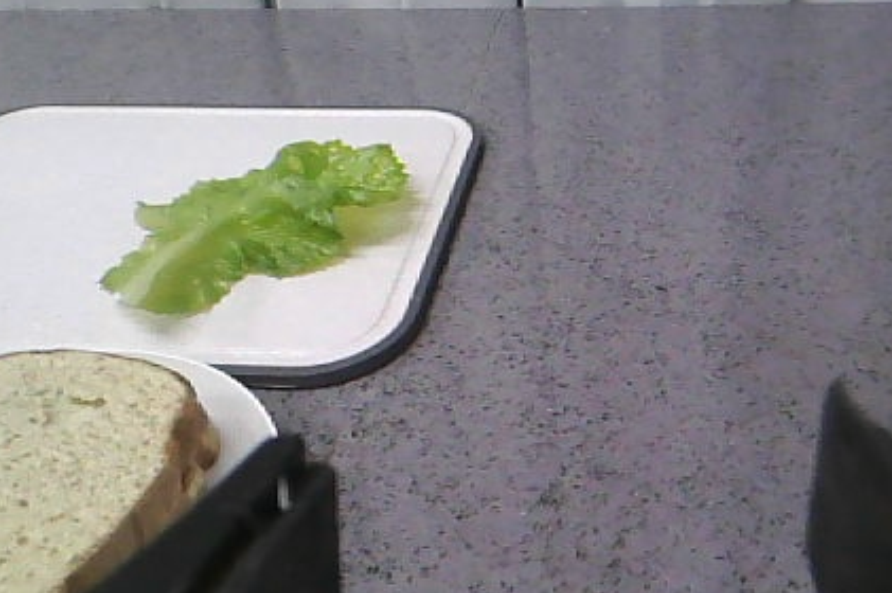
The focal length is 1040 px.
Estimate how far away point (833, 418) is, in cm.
11.1
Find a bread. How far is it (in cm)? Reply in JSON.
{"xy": [41, 462], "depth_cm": 34.1}
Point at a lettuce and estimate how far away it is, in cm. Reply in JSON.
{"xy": [263, 221], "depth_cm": 50.1}
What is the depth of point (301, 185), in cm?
50.8
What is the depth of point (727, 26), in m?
0.73
